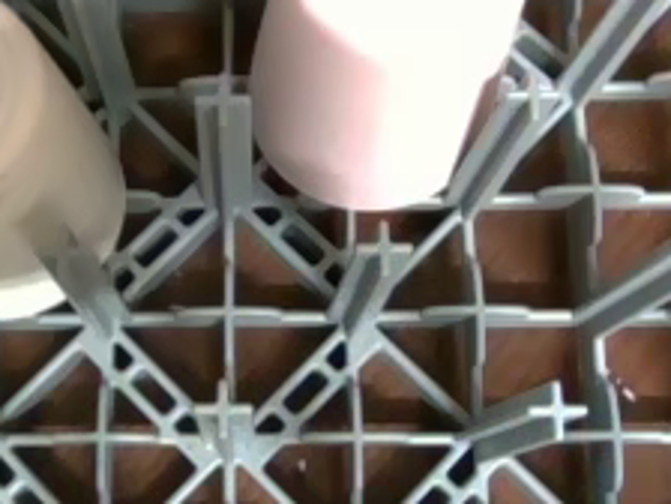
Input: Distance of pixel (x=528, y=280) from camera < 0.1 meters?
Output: no
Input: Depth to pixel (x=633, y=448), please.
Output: approximately 0.311 meters
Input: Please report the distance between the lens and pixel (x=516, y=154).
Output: approximately 0.283 meters
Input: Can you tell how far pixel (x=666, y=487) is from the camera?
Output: approximately 0.310 meters
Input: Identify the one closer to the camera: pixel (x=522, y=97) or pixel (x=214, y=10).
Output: pixel (x=522, y=97)
